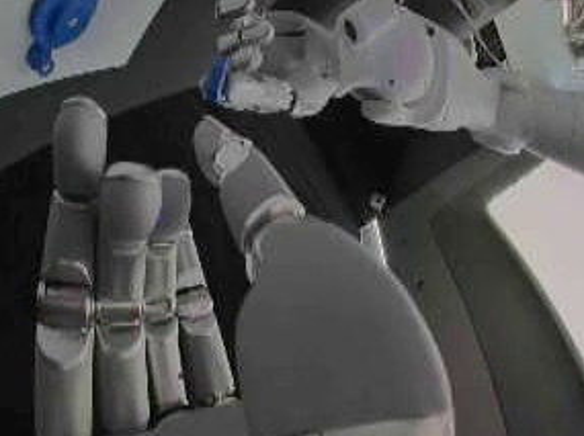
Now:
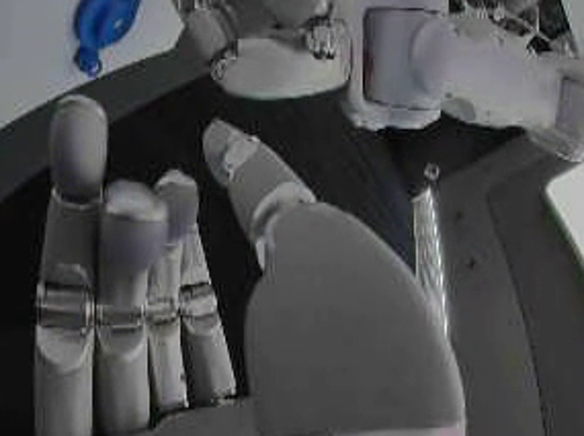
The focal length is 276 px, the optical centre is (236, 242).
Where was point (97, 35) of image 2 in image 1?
[51, 33]
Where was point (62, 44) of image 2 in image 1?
[16, 37]
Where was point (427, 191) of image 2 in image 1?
[373, 220]
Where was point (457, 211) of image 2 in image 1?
[403, 238]
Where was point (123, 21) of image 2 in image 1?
[79, 21]
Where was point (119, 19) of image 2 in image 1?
[75, 19]
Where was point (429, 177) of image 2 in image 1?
[375, 207]
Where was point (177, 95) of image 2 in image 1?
[127, 123]
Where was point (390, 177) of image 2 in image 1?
[338, 208]
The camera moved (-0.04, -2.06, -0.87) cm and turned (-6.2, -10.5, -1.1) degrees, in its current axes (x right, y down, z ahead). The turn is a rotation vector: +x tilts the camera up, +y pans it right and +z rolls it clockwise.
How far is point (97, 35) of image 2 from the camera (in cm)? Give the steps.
In image 1: (51, 33)
Lens distortion: too large to triangulate
Depth ≈ 17.9 cm
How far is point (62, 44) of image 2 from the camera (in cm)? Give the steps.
In image 1: (16, 37)
Lens distortion: too large to triangulate
Depth ≈ 17.2 cm
